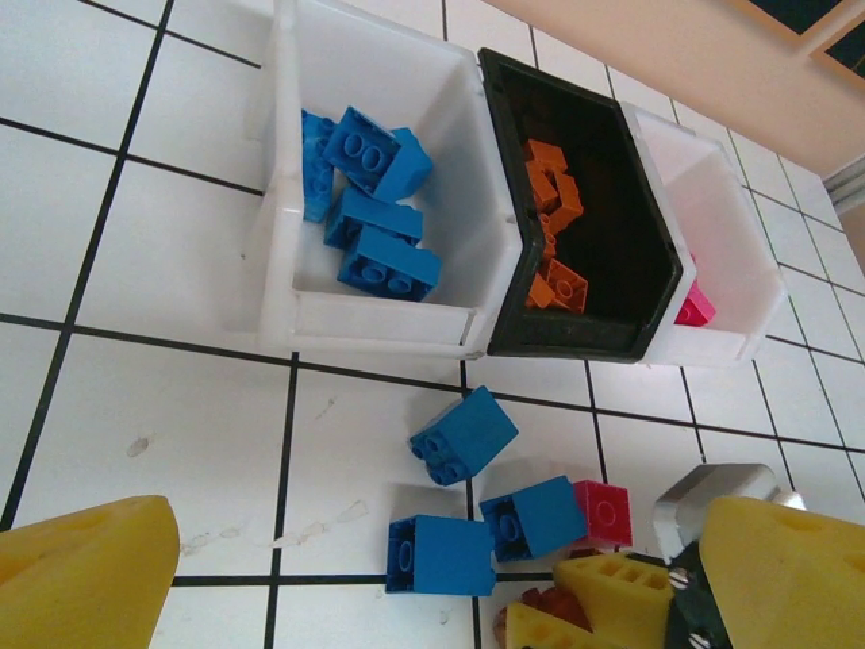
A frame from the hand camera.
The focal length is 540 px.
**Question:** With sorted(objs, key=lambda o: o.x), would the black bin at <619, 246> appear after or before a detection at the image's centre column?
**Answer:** After.

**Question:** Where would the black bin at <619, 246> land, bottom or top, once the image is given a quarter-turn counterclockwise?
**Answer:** Top.

